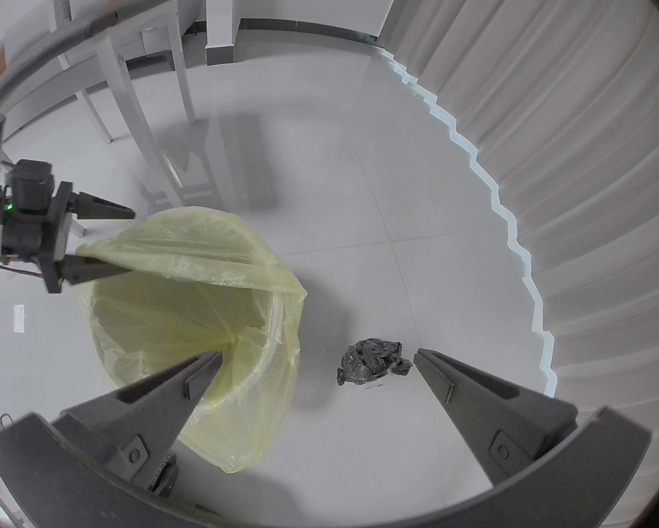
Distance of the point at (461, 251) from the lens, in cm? Roughly 64 cm from the viewpoint.
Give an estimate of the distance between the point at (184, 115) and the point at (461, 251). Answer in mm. Roughly 1079 mm.
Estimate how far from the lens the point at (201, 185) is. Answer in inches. Looks like 19 in.
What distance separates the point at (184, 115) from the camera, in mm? Estimated at 529 mm.
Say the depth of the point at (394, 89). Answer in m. 0.95 m or so.
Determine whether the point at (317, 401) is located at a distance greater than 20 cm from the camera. yes
